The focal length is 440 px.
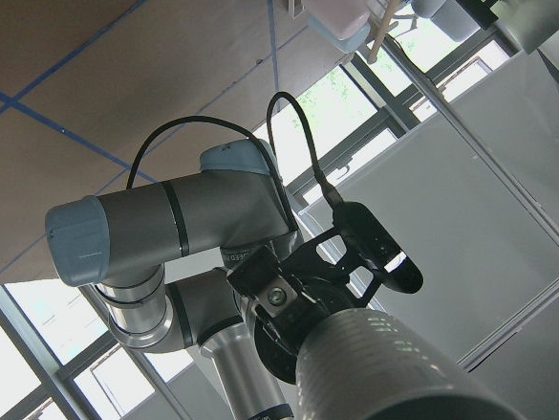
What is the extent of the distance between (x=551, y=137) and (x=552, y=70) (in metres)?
0.41

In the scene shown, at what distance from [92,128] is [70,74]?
0.15 meters

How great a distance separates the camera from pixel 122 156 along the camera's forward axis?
34.65 inches

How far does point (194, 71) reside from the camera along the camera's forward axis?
0.79 metres

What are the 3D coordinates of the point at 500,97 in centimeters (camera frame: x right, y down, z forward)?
(134.5, -68.7, 274.2)

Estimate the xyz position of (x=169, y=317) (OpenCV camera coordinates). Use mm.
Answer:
(-154, 150, 616)

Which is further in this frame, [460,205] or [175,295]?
[460,205]

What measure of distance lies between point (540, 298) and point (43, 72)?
132.1 cm

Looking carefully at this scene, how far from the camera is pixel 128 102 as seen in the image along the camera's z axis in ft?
2.40

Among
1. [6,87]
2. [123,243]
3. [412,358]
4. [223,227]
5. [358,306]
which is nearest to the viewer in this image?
[412,358]

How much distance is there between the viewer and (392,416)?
119 millimetres

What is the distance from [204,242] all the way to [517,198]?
3.722 ft

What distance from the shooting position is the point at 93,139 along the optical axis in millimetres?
748

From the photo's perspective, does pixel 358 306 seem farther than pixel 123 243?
No

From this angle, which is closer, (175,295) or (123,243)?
(123,243)

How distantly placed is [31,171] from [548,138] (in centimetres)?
288.7

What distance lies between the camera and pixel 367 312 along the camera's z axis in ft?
0.64

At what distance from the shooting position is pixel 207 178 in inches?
19.16

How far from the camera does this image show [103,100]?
676mm

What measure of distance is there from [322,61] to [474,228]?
1.73 m

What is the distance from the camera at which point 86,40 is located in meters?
0.55

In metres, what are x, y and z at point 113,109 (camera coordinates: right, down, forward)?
(-0.267, -0.161, 0.715)

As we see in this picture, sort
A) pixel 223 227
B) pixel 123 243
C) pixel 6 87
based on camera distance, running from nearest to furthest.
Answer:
pixel 123 243 → pixel 223 227 → pixel 6 87
